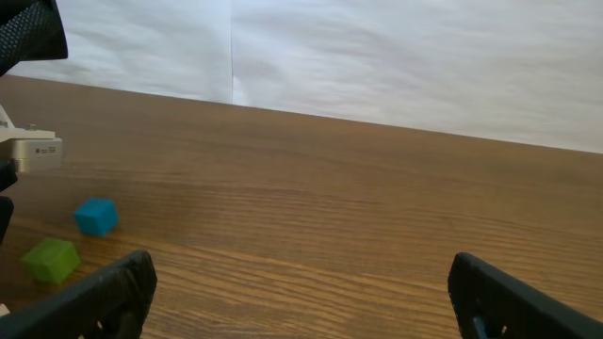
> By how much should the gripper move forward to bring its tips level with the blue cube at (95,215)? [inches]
The approach depth from the fingertips to the blue cube at (95,215) is about 7.0 inches.
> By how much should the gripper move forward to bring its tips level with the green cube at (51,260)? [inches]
The approach depth from the fingertips to the green cube at (51,260) is about 4.5 inches.
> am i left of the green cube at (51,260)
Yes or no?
no
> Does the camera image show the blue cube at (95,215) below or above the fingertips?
The blue cube at (95,215) appears above the fingertips in the camera image.
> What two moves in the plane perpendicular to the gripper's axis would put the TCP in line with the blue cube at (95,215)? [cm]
To line the gripper up with the blue cube at (95,215) in its own frame, it should move 21.2 centimeters to the left and 11.2 centimeters down.
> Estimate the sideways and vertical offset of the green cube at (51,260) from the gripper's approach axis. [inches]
Aligning the claw with the green cube at (51,260) in the gripper's frame takes 8.3 inches to the left and 4.5 inches down.
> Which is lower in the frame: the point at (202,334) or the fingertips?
The point at (202,334) is lower in the frame.
